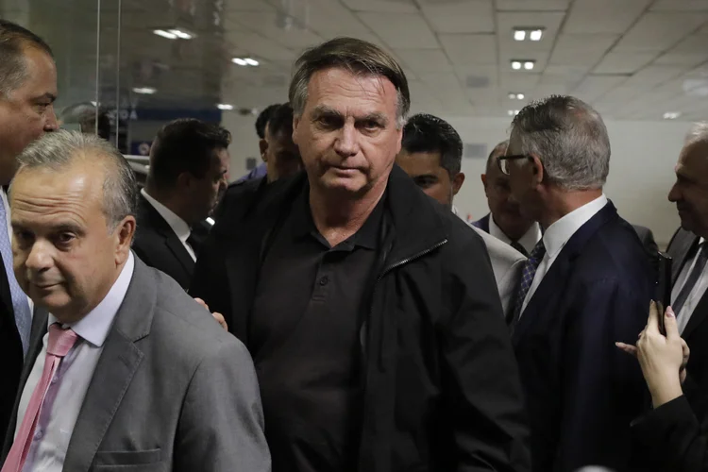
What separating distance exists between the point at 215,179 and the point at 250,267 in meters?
1.70

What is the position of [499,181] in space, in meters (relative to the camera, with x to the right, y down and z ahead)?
(0.68, -0.25, 3.35)

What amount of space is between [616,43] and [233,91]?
19.0ft

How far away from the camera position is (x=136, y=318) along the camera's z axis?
1.33 metres

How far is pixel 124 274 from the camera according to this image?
54.6 inches

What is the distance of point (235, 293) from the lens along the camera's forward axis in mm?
1592

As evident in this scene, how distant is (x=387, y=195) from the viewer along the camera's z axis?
5.32 ft

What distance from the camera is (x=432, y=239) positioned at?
1482 mm

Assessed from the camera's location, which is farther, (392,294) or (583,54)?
(583,54)

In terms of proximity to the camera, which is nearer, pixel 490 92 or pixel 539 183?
pixel 539 183

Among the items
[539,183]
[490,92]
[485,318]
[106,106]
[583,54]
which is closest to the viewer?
[485,318]

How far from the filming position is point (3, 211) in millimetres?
1891

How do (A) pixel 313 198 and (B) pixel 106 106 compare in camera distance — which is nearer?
(A) pixel 313 198

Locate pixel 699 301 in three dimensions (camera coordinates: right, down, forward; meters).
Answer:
(0.92, 0.17, 1.91)

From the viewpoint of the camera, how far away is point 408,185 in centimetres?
163

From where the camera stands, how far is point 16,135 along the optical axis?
6.21 feet

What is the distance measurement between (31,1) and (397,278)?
2.89 metres

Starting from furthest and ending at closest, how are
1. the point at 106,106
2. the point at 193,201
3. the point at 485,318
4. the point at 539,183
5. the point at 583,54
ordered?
the point at 583,54
the point at 106,106
the point at 193,201
the point at 539,183
the point at 485,318

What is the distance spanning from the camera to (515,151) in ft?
6.82

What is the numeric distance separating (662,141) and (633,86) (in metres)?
2.37

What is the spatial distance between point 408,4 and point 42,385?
15.8 ft

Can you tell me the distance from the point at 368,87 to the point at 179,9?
16.6 feet

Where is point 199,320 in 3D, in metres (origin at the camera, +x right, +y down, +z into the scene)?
(-0.28, 0.16, 1.33)
